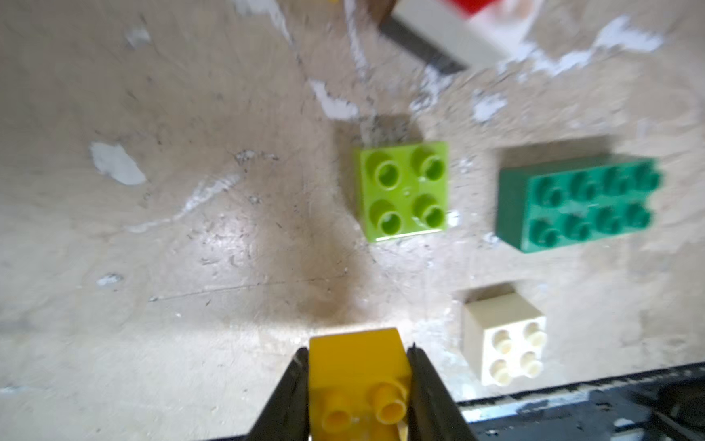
Please tell me the depth of the yellow square lego brick @ (358, 362) as seen from the camera. I need it in inches. 3.3 inches
What distance separates the spot at pixel (226, 333) from the camera, in inches? 4.9 inches
what is distance of the spot at pixel (323, 241) to the camera
I need it in inches. 4.6 inches
Hey, which is nearer the camera, the spot at pixel (162, 317) or the spot at pixel (60, 143)? the spot at pixel (60, 143)
Which is closer to where the photo was taken from, the spot at pixel (186, 402) or the spot at pixel (599, 312)? the spot at pixel (186, 402)
I want to know how far the spot at pixel (60, 143) is from the yellow square lego brick @ (358, 362). I need it in inches. 4.6 inches
How far off is the spot at pixel (679, 32) from whoever took this picture, in inches? 4.5 inches
Quick check: how far is the spot at pixel (162, 317) from the spot at pixel (599, 312), in inches? 9.2 inches
